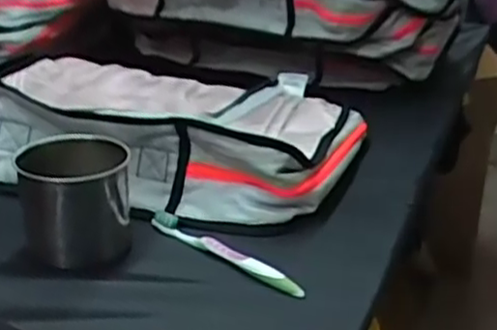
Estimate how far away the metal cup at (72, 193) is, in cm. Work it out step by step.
Edges: (72, 133), (72, 270)
Physical size ≈ 12.7 cm
Apparent size = 270 − 133 = 137 px
Focal length ≈ 680 px
Depth = focal length × physical size ÷ apparent size = 680 × 12.7 ÷ 137 = 63.0 cm
